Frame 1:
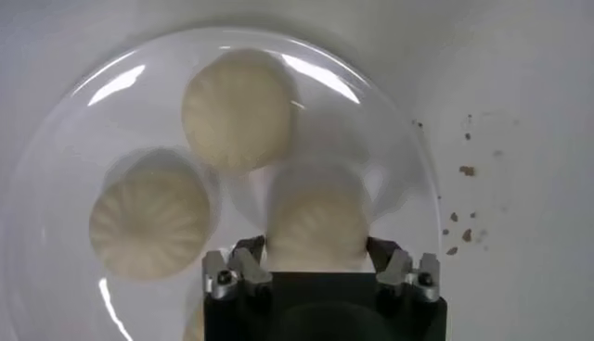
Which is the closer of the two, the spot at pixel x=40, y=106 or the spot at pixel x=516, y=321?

The spot at pixel x=40, y=106.

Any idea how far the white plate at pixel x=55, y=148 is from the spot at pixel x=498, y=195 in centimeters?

34.4 cm.

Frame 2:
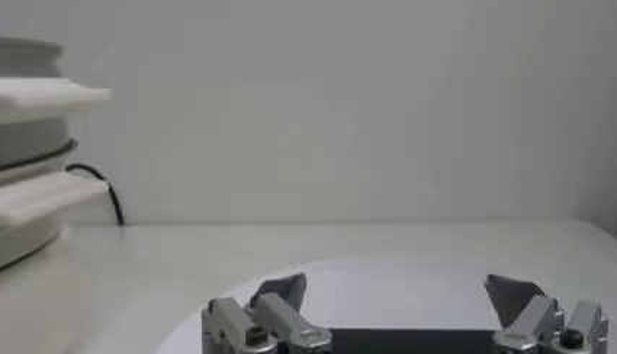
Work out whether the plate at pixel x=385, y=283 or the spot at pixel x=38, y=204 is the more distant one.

The plate at pixel x=385, y=283.

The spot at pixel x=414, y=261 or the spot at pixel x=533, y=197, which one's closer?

The spot at pixel x=414, y=261.

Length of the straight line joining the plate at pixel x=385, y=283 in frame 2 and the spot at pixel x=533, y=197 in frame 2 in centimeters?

30.8 cm.

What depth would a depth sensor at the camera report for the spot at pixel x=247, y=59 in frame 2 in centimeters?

60.0 cm.

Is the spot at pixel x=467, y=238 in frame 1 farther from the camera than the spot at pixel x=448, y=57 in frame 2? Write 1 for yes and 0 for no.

0

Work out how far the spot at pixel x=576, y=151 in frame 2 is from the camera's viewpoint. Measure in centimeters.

58.6 cm.

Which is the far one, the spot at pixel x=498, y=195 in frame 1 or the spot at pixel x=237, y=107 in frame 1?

The spot at pixel x=498, y=195 in frame 1.

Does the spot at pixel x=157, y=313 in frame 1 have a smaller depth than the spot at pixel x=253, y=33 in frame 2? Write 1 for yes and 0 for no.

1

